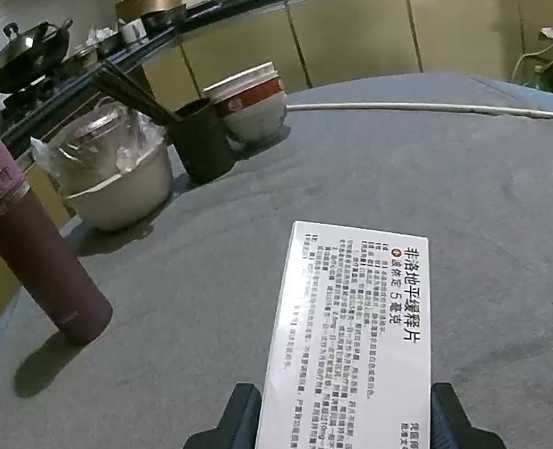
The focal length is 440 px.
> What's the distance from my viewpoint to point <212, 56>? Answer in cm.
159.2
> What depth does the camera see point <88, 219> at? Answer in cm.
57.8
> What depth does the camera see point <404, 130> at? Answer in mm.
563
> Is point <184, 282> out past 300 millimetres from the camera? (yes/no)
Yes.
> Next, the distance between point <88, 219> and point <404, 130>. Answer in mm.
447
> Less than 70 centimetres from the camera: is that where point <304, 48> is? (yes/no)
No.
